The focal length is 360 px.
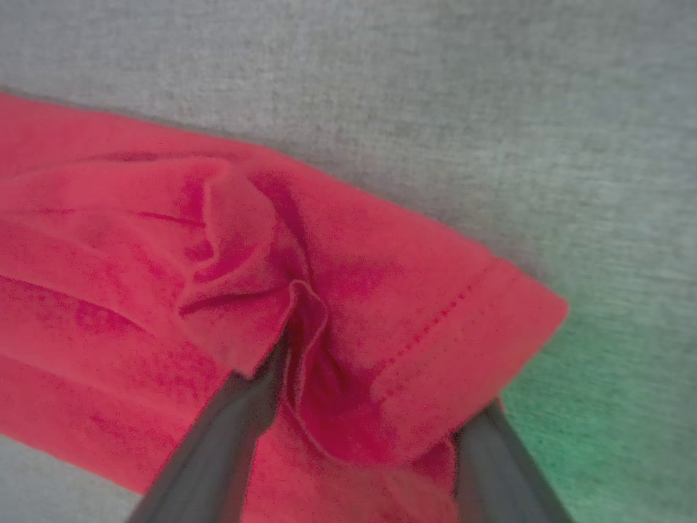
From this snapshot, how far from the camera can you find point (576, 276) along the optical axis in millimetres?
83

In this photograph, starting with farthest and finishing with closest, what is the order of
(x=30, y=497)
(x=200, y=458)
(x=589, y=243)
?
(x=30, y=497) > (x=589, y=243) > (x=200, y=458)

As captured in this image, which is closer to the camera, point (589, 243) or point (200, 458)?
point (200, 458)

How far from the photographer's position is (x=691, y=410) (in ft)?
0.26

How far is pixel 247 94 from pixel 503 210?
0.242 ft

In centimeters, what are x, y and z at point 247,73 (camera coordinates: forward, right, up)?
(9.7, -2.8, 5.2)

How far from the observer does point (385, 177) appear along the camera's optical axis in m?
0.09

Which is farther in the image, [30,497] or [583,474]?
[30,497]

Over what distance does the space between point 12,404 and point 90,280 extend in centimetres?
7.8

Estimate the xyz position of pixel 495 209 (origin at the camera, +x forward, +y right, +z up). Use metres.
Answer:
(0.085, 0.035, 0.012)

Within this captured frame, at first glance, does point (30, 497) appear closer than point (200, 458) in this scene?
No

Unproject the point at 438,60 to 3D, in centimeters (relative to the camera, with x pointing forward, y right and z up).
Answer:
(8.5, 2.2, 4.8)

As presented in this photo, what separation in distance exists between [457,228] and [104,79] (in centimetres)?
11.7

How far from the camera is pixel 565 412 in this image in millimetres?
87

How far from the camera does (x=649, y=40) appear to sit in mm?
75

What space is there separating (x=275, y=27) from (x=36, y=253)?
0.10 meters

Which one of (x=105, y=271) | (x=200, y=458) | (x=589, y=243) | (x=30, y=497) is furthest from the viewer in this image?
(x=30, y=497)

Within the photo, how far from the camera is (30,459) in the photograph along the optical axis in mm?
150

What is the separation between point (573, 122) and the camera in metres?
0.08

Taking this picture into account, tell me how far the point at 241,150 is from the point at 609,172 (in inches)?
3.43

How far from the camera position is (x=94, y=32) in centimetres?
10.9

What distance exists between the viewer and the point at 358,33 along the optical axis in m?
0.09

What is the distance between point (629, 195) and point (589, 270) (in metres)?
0.02
